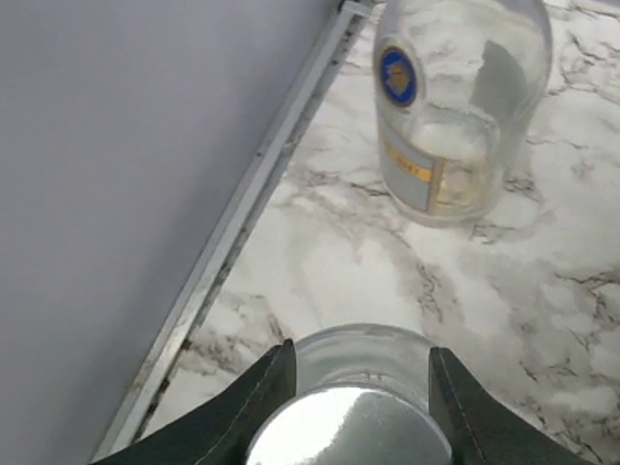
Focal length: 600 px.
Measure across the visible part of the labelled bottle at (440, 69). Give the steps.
Physical size: about 8.4 cm
Edge pixels: (374, 69), (549, 69)
Size in pixels = 549 - 374 = 175 px
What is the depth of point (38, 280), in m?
0.280
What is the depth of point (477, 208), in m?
0.379
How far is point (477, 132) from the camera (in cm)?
29.3
